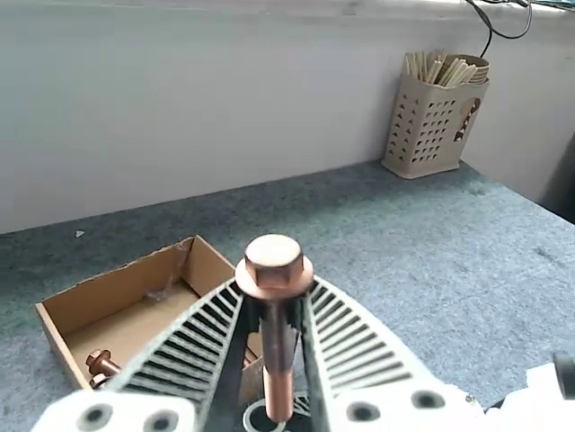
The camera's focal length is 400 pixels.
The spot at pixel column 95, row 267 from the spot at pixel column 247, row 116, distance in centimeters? 26.4 cm.
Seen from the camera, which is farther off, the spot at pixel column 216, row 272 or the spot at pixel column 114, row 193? The spot at pixel column 114, row 193.
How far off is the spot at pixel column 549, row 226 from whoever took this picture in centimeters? 61.3 cm.
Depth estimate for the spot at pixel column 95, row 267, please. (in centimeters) 42.9 cm.
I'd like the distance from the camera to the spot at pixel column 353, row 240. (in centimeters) 52.2 cm.
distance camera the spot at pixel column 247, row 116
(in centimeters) 54.3 cm.
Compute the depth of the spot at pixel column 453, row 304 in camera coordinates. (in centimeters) 44.7 cm.
